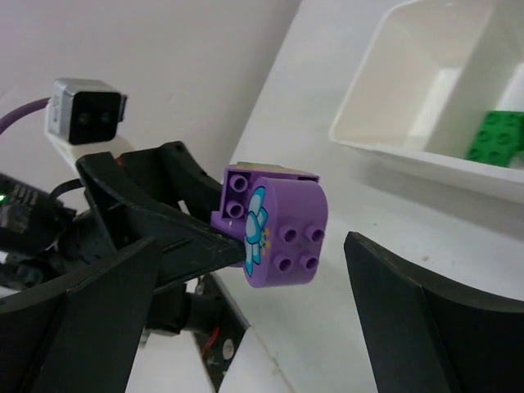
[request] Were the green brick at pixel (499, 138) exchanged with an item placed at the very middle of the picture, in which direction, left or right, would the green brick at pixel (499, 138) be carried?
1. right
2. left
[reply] 2. left
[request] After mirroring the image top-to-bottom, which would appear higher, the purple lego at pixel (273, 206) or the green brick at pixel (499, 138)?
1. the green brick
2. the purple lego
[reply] 2. the purple lego
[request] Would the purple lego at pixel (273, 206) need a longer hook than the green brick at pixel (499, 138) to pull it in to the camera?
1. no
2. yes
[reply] 1. no
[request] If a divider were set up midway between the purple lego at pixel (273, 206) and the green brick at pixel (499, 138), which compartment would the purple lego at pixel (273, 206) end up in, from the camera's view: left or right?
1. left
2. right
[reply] 1. left
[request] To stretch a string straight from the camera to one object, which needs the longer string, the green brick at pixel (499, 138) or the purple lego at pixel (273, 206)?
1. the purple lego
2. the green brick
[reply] 2. the green brick
